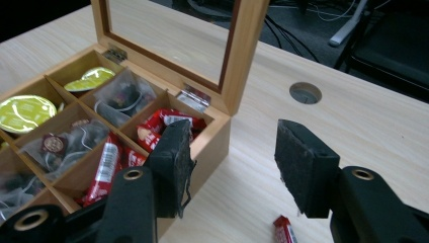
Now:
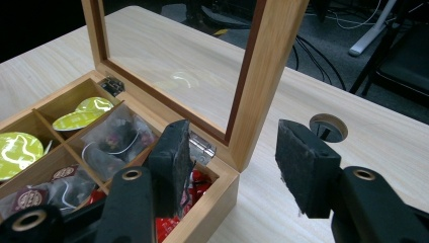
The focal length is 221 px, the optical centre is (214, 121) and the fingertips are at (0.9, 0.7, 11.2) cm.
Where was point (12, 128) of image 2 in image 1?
[27, 91]
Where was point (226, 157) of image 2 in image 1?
[219, 104]
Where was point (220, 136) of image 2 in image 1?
[214, 86]
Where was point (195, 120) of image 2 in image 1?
[193, 76]
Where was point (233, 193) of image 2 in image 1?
[226, 136]
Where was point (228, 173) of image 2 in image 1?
[221, 117]
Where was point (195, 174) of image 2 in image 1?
[194, 119]
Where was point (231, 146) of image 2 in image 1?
[223, 94]
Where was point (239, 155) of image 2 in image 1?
[229, 101]
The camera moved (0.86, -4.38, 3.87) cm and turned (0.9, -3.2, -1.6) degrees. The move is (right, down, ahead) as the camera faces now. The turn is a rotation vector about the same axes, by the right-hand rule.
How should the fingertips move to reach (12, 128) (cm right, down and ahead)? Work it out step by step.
Same point in image 1: (27, 91)
Lens distortion: small
Without the rotation = (27, 91) rotated by (-0.9, 3.2, 1.6) degrees = (48, 91)
Shift in y = 91 - 128 = -37 px
Pixels from centre = 91 - 121 = -30 px
Depth = (focal length * move down - pixels from centre * move ahead) / shift = (221 * (-4.38) - (-30) * 3.87) / (-37) = (-967.98 - (-116.1)) / (-37) = -851.88 / (-37) = 23.0 cm
Right of the camera ≈ -21.2 cm
Down from the camera ≈ 0.7 cm
From the fingertips = (right, down, depth) - fingertips = (-21.2, 0.7, 23.0) - (0.9, 0.7, 11.2) = (-22.1, 0.0, 11.8) cm
Would the fingertips close on that exact spot? no
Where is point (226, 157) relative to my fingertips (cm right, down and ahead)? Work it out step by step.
Same point in image 1: (219, 104)
Lens distortion: small
Without the rotation = (219, 104) rotated by (-0.9, 3.2, 1.6) degrees = (232, 108)
Shift in y = 108 - 157 = -49 px
Pixels from centre = 108 - 121 = -13 px
Depth = (focal length * move down - pixels from centre * move ahead) / shift = (221 * (-4.38) - (-13) * 3.87) / (-49) = (-967.98 - (-50.31)) / (-49) = -917.67 / (-49) = 18.7 cm
Right of the camera = (x - centre x) * depth / focal length = (226 - 214) * 18.7 / 221 = 1.0 cm
Down from the camera = (y - centre y) * depth / focal length = (157 - 121) * 18.7 / 221 = 3.0 cm
From the fingertips = (right, down, depth) - fingertips = (1.0, 3.0, 18.7) - (0.9, 0.7, 11.2) = (0.1, 2.3, 7.5) cm
Would the fingertips close on that exact spot? no
